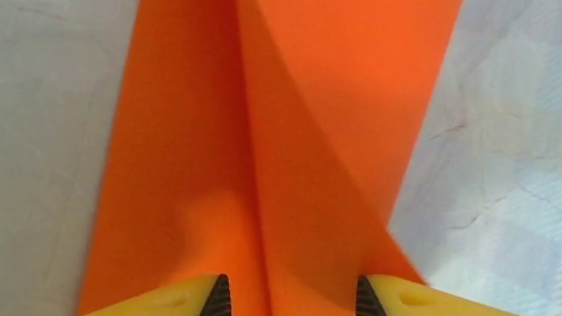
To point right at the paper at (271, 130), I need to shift 0 inches left and 1 inch up.
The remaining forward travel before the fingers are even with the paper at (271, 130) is 1 inch.
